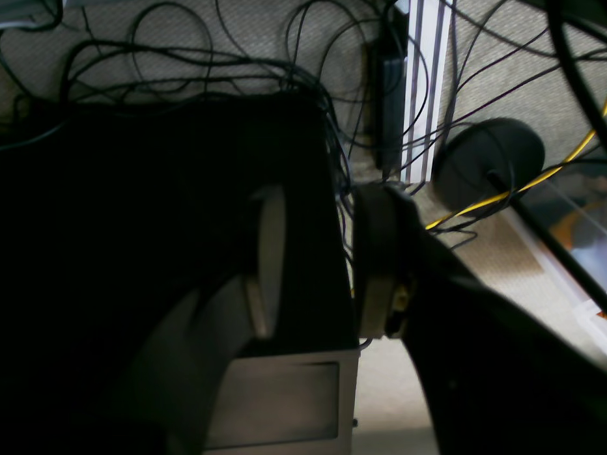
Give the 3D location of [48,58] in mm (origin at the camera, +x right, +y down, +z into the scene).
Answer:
(-240, -160, 350)

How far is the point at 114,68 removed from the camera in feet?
1.18

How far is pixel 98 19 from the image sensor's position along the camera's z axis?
0.33 metres

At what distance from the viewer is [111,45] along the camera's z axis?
13.68 inches

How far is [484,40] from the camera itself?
37.2 centimetres

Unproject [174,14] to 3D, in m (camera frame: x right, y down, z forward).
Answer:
(-0.116, -0.194, 0.331)

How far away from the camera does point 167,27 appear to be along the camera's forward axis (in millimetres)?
338

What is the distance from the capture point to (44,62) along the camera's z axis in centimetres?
35.2

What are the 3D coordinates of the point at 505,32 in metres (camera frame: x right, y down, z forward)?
(0.218, -0.210, 0.367)

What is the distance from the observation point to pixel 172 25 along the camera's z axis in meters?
0.34

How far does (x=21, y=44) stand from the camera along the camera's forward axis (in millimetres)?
342

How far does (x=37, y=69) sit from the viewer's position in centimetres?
35.6
